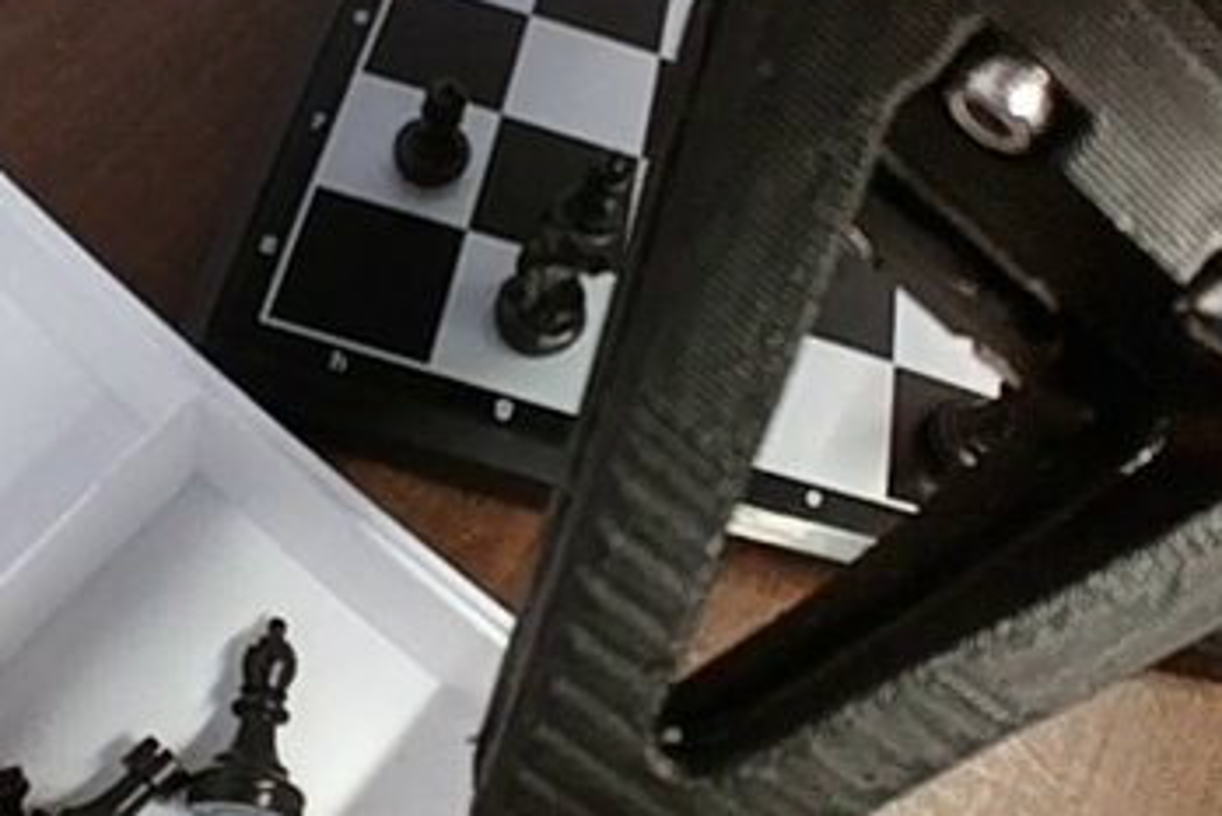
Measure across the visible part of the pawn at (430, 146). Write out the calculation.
Real size: about 2.0 cm
Edge pixels: (430, 89), (430, 187)
Size in pixels = 187 - 89 = 98 px
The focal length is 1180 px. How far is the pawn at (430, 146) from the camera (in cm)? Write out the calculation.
Depth = focal length * real size / size in pixels = 1180 * 2.0 / 98 = 24.1 cm
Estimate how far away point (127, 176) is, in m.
0.241
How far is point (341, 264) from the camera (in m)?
0.225
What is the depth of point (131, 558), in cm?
20.1
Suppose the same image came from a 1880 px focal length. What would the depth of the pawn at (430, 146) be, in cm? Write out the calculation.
Depth = focal length * real size / size in pixels = 1880 * 2.0 / 98 = 38.4 cm
